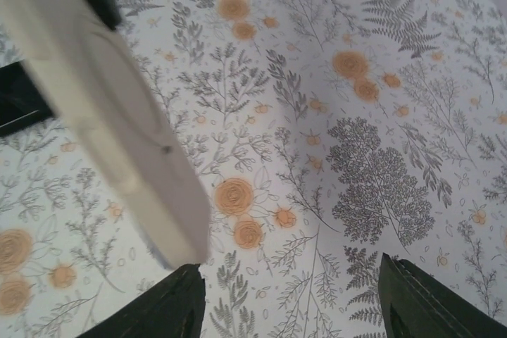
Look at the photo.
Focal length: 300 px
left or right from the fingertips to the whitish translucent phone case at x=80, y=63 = left
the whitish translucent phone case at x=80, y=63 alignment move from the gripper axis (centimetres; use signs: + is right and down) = (-6.9, -6.2)
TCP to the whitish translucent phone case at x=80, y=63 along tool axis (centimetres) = 2.6
